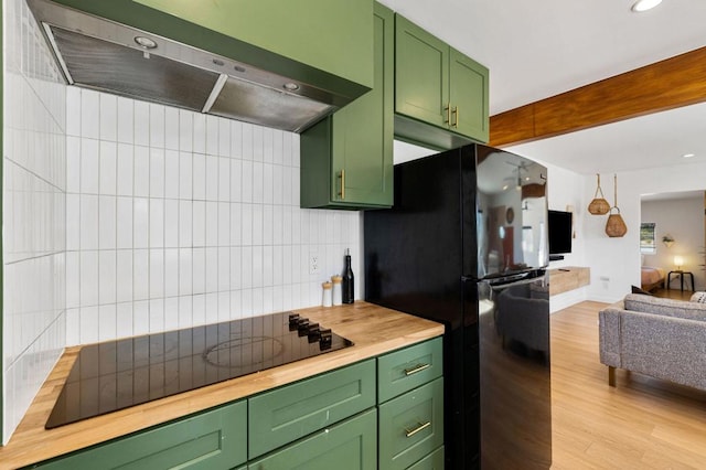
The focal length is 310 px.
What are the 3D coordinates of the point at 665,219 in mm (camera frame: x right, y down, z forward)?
(7800, -399, 7801)

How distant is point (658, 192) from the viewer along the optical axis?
558cm

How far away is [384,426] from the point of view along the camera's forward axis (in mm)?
1199

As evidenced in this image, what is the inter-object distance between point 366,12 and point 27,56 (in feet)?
3.44

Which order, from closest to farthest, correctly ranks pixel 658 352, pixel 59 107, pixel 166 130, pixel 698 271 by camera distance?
pixel 59 107 < pixel 166 130 < pixel 658 352 < pixel 698 271

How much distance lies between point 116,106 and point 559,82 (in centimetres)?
274

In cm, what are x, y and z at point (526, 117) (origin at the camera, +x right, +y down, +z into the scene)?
(153, -103, 275)

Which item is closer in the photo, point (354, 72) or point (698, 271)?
point (354, 72)

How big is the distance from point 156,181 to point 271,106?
57cm

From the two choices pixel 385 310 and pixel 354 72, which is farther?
pixel 385 310

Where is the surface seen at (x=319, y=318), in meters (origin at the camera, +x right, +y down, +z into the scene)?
(-0.17, 0.42, 1.56)

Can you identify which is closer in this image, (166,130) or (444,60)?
(166,130)

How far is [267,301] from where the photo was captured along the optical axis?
159cm

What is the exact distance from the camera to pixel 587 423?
221cm

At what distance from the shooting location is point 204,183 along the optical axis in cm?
140

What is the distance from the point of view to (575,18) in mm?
1598

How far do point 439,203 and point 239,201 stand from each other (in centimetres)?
95

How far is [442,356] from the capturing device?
56.9 inches

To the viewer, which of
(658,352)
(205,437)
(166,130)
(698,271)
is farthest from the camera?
(698,271)

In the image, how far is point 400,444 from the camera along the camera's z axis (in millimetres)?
1261

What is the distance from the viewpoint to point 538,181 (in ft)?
5.47

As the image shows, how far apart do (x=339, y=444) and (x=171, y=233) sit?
105 cm

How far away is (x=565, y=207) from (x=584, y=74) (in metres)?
4.25
